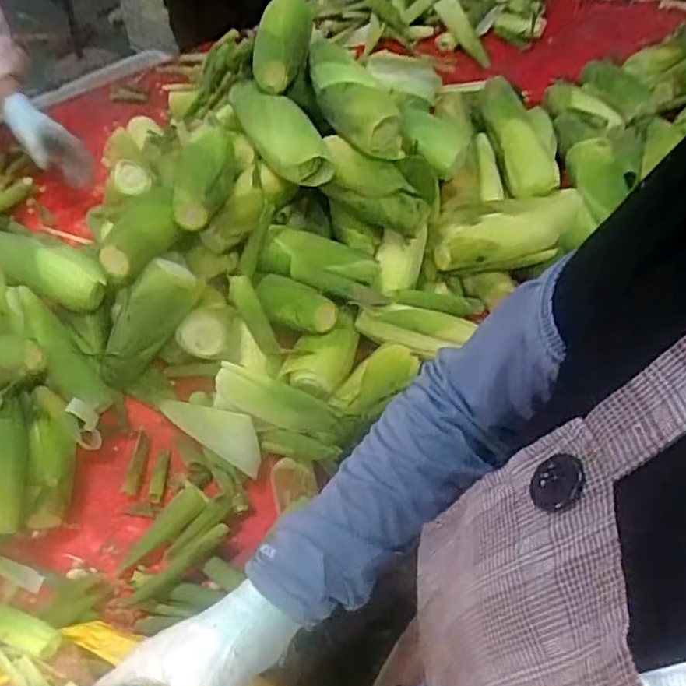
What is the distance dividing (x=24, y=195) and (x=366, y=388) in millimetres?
725

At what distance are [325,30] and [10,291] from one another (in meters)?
0.86

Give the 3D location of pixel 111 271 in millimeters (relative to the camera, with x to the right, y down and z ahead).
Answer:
(-298, -88, 754)

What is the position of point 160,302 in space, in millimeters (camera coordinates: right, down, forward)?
(-231, -47, 739)

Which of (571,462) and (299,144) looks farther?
(299,144)

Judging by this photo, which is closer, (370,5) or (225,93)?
(225,93)

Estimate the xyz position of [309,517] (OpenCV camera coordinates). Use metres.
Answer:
(-0.023, 0.120, 0.389)

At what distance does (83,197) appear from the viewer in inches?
42.54

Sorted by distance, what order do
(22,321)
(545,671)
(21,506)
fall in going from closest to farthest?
(545,671)
(21,506)
(22,321)

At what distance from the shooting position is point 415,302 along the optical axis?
0.87m

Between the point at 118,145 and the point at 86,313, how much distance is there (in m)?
0.43

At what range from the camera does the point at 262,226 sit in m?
0.86

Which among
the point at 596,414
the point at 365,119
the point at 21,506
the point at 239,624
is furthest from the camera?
the point at 365,119

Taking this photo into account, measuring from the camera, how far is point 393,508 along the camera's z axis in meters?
0.39

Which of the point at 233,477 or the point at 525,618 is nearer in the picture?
the point at 525,618

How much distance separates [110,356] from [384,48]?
2.743 ft

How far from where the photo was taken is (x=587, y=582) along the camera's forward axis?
219 mm

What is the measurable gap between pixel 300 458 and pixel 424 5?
0.96 meters

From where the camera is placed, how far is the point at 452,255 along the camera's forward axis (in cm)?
89.0

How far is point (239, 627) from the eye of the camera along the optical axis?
333 millimetres

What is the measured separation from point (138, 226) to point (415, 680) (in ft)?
2.07

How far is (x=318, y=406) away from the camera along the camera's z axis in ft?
2.48

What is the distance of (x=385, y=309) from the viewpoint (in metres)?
0.84
